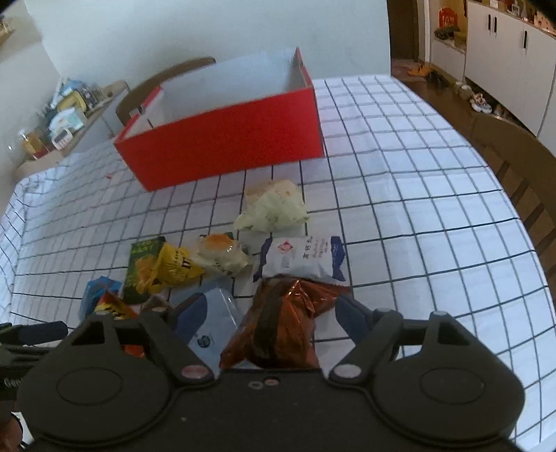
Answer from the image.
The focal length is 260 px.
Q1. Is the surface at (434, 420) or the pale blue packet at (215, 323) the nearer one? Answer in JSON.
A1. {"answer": "surface at (434, 420)"}

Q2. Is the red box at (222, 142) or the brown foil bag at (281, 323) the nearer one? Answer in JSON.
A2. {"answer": "brown foil bag"}

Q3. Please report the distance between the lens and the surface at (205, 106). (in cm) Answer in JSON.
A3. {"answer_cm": 45.8}

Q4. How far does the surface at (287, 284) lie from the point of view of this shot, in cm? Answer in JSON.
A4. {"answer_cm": 18.6}

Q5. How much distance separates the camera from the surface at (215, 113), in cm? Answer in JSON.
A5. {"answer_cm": 26.5}

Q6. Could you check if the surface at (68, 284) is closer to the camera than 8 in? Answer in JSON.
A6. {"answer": false}

